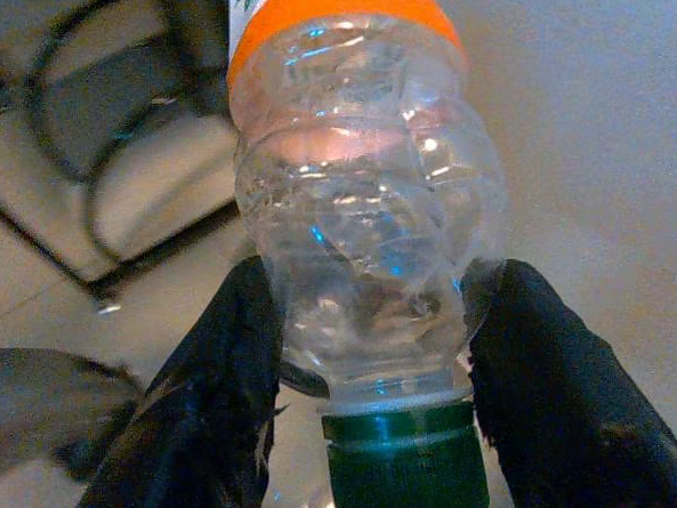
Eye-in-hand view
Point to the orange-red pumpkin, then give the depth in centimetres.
I can't see the orange-red pumpkin here.
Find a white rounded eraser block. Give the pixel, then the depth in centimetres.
I don't see any white rounded eraser block in this image.
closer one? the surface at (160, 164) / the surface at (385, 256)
The surface at (385, 256).
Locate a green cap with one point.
(405, 467)
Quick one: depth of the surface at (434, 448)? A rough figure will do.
Approx. 8 centimetres.
